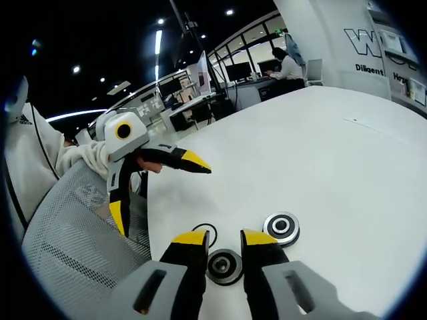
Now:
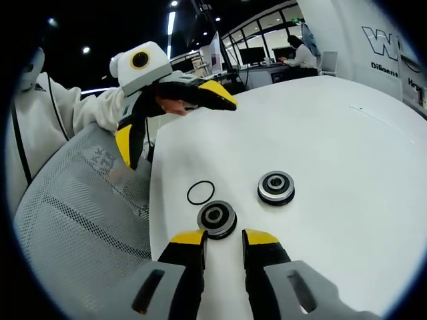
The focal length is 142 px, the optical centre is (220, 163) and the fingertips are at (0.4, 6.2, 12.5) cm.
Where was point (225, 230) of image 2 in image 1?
[234, 279]
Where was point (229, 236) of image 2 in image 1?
[237, 281]
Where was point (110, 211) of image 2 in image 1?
[109, 254]
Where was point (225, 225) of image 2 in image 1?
[233, 274]
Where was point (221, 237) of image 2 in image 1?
[229, 284]
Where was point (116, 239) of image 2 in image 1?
[116, 281]
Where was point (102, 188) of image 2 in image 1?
[98, 229]
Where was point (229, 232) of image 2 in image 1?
[238, 278]
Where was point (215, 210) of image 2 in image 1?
[222, 259]
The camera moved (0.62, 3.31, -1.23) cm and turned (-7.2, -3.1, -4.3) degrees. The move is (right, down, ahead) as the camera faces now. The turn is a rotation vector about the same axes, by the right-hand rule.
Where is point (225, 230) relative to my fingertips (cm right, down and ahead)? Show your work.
In image 1: (234, 279)
Lens distortion: too large to triangulate
Depth ≈ 12.8 cm
Right of the camera ≈ 0.6 cm
Down from the camera ≈ 6.6 cm
Offset = (right, down, depth) - fingertips = (0.6, 6.6, 12.8) - (0.4, 6.2, 12.5) = (0.2, 0.4, 0.3) cm
Would the fingertips close on that exact spot? yes
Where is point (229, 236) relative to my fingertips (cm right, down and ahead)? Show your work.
In image 1: (237, 281)
Lens distortion: too large to triangulate
Depth ≈ 13.6 cm
Right of the camera ≈ 1.0 cm
Down from the camera ≈ 7.7 cm
Offset = (right, down, depth) - fingertips = (1.0, 7.7, 13.6) - (0.4, 6.2, 12.5) = (0.6, 1.5, 1.1) cm
Would the fingertips close on that exact spot? maybe
